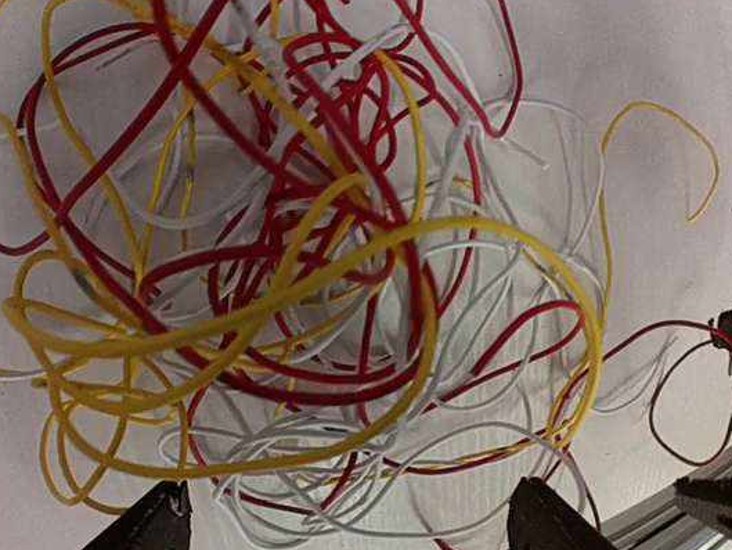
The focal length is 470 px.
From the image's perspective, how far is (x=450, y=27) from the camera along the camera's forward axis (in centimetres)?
13.4

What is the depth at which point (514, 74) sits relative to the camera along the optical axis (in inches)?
5.61

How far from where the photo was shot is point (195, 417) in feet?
0.419

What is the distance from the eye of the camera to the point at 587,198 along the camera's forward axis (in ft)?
0.514

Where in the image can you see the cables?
(295, 262)

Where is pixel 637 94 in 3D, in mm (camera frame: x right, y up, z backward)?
(110, 72, -160)

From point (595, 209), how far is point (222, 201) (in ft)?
0.421

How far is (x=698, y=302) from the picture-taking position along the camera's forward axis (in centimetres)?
18.5

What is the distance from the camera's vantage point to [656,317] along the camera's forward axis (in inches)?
6.93

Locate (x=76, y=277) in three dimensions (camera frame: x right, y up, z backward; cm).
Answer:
(-7.8, -0.1, -11.1)

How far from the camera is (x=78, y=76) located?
106 mm

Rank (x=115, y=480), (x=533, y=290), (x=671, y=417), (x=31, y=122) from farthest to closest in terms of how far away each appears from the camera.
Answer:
1. (x=671, y=417)
2. (x=533, y=290)
3. (x=115, y=480)
4. (x=31, y=122)

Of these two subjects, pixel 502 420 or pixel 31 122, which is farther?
pixel 502 420

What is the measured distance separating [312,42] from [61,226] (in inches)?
3.35

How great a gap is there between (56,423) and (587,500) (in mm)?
208

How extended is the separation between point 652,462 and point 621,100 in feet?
0.551

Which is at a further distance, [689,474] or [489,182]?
[689,474]

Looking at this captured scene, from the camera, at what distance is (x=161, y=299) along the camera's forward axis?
0.383ft
